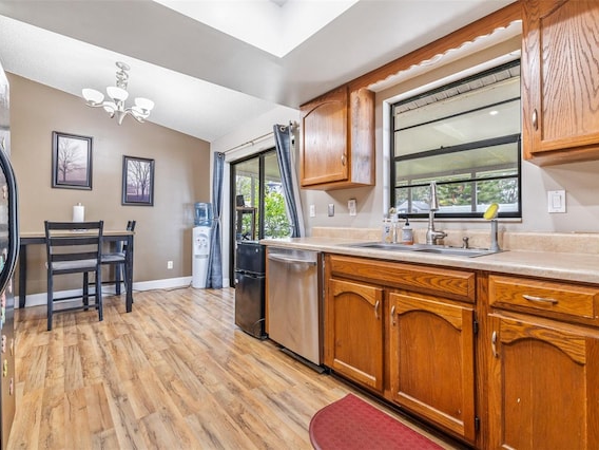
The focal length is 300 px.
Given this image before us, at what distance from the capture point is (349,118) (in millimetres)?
2446

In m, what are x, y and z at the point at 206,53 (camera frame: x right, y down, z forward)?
(-0.65, -1.19, 2.09)

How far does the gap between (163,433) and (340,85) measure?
2.64 meters

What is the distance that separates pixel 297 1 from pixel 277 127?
1.43m

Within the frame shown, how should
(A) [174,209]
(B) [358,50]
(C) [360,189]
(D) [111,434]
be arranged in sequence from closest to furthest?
(D) [111,434] < (B) [358,50] < (C) [360,189] < (A) [174,209]

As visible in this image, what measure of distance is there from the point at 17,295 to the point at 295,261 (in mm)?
3872

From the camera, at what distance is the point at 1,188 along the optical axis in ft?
3.77

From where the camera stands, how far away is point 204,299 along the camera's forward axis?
13.4 ft

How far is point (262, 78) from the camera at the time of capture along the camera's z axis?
2450 mm

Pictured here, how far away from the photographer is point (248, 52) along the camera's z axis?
2.08 meters

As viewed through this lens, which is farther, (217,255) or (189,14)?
(217,255)

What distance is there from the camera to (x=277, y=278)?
8.06ft

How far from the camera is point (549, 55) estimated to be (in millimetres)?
1414

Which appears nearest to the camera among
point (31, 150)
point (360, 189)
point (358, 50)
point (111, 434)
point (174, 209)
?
point (111, 434)

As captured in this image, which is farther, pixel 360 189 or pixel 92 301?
pixel 92 301

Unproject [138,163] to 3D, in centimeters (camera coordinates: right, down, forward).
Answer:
(-241, -92, 454)

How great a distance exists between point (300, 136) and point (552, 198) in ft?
7.01

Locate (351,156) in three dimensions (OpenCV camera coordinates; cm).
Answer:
(42, -54, 242)

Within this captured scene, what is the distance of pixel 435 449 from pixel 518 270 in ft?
2.38

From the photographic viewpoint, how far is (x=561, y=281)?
1096 mm

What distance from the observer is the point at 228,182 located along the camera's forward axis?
16.3 feet

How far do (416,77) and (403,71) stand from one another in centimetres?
21

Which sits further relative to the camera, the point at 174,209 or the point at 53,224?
the point at 174,209
